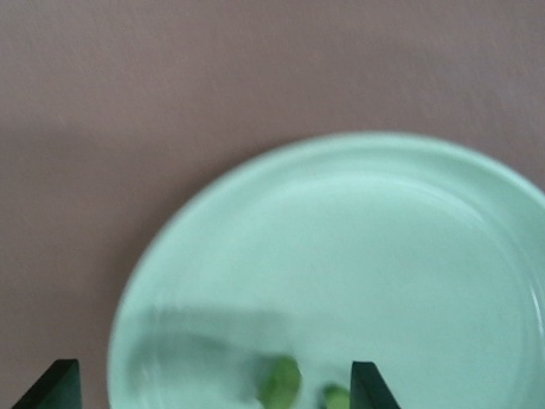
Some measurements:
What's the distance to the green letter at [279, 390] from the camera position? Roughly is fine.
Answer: 8 in.
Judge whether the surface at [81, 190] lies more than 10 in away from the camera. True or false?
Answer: False.
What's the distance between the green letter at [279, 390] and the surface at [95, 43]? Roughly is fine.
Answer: 6 in.
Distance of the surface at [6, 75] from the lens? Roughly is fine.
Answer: 7 in.
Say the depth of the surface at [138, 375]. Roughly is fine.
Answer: 7 in.
